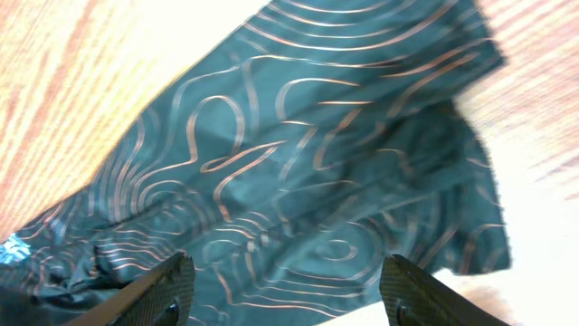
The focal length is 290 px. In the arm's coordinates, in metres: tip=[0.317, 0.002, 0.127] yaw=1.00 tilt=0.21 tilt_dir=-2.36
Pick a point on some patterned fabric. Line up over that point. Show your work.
Patterned fabric: pixel (296, 167)
Going straight down, the gripper lands at: (323, 147)
Error right in the image ~ -0.020 m
Error up in the image ~ -0.017 m
Image right, in the arm's axes = (cos(yaw), sin(yaw)) = (cos(1.00), sin(1.00)) = (0.540, 0.841)
Image up, in the arm's axes = (-sin(yaw), cos(yaw)) = (-0.841, 0.540)
Move = error right * image right + error up * image up = -0.020 * (0.540, 0.841) + (-0.017) * (-0.841, 0.540) = (0.003, -0.026) m
Goal = tip + move = (0.317, 0.002) + (0.003, -0.026) = (0.320, -0.024) m
Length of the move = sqrt(0.003**2 + (-0.026)**2) = 0.026 m
Lined up before moving (within 0.02 m)? 0.026 >= 0.02, so no
